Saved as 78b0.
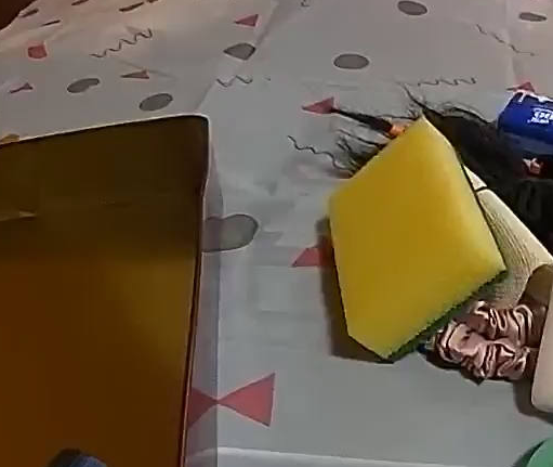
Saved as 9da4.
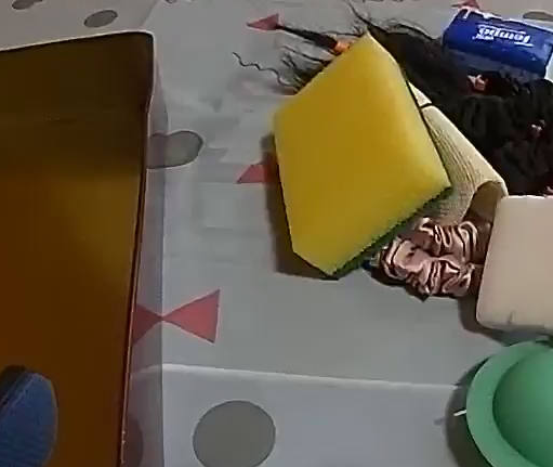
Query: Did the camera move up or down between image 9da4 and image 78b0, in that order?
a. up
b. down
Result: a
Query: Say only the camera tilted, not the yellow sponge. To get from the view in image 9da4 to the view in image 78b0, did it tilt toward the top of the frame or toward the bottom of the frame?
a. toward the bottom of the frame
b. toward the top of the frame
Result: b
